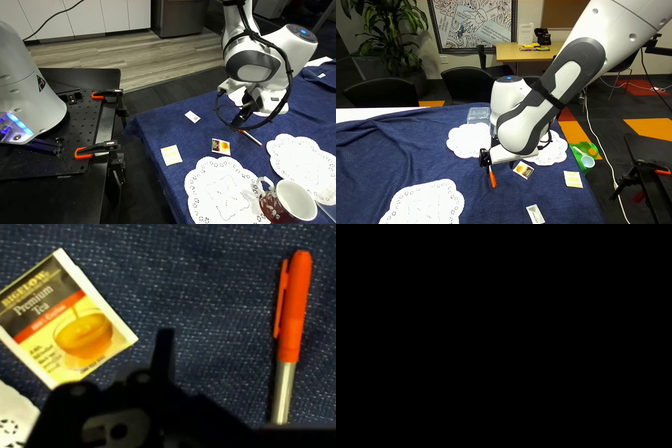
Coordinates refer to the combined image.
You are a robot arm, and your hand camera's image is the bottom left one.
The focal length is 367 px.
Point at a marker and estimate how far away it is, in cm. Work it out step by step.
Pixel: (293, 308)
Edge pixels: (273, 335), (301, 339)
Apparent span = sqrt((301 - 273)^2 + (339 - 335)^2) = 28 px
True span ≈ 1.6 cm
Distance from the camera = focal length * true span / apparent span = 367 * 1.6 / 28 = 21.0 cm
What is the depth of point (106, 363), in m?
0.206
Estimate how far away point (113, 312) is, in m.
0.195
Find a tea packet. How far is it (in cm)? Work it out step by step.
Pixel: (57, 321)
Edge pixels: (17, 278), (94, 370)
Apparent span = sqrt((94 - 17)^2 + (370 - 278)^2) = 120 px
True span ≈ 6.2 cm
Distance from the camera = focal length * true span / apparent span = 367 * 6.2 / 120 = 19.0 cm
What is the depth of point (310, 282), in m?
0.209
